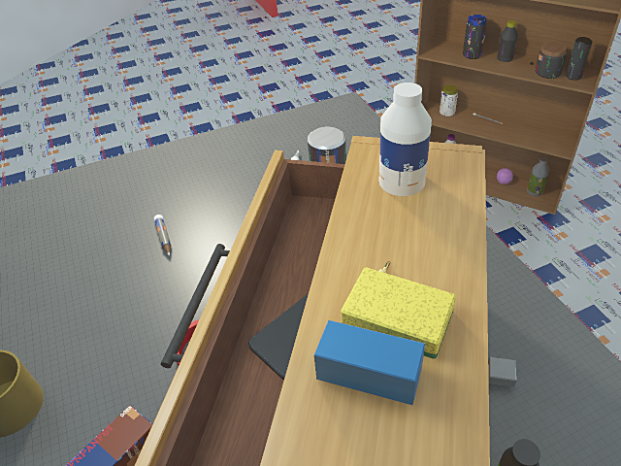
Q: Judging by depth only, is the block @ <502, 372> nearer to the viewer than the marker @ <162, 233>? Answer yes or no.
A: Yes.
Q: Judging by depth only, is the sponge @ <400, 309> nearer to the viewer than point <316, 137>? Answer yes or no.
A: Yes.
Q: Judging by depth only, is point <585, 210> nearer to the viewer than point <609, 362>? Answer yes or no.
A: No.
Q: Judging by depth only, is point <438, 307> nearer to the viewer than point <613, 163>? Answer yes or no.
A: Yes.
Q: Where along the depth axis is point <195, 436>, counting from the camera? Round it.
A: 52 centimeters.
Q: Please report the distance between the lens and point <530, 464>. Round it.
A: 58 centimeters.
